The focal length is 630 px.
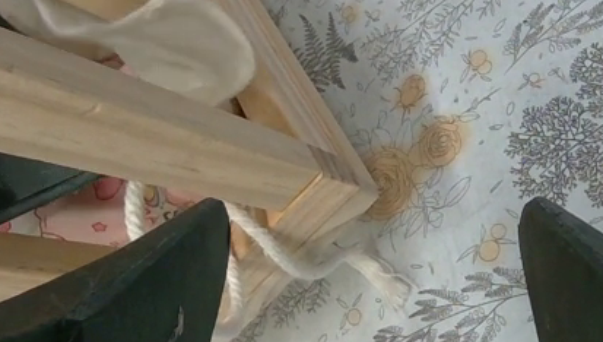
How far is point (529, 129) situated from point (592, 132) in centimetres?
3.2

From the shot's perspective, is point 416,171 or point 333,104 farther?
point 333,104

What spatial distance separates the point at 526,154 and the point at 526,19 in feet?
0.248

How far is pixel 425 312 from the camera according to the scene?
0.331 m

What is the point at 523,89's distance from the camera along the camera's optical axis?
0.320 meters

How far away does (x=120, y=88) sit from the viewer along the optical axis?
0.179 meters

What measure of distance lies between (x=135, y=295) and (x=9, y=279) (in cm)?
13.1

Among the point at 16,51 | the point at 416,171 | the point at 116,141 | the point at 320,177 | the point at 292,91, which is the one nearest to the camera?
the point at 16,51

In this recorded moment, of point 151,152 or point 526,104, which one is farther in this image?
point 526,104

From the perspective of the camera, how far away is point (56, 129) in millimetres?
172

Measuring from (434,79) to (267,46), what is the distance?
114mm

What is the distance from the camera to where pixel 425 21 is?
0.372m

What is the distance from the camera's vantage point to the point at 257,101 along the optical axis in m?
0.265

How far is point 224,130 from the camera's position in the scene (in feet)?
0.676

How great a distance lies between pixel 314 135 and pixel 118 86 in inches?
3.87

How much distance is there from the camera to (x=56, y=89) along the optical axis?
16.3 cm

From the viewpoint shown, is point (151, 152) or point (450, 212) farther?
point (450, 212)

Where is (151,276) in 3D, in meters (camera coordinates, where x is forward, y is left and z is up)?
(0.105, 0.024, -0.017)

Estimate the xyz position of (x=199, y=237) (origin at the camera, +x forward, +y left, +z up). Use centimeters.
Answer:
(13.0, 2.0, -1.3)

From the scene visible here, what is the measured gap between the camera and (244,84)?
0.260m

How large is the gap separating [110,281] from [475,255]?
0.251 metres

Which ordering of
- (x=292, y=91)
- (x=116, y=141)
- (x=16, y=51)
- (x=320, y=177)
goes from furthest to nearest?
(x=292, y=91), (x=320, y=177), (x=116, y=141), (x=16, y=51)

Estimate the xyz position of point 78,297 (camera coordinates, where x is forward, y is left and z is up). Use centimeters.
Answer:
(9.2, 3.1, -1.7)
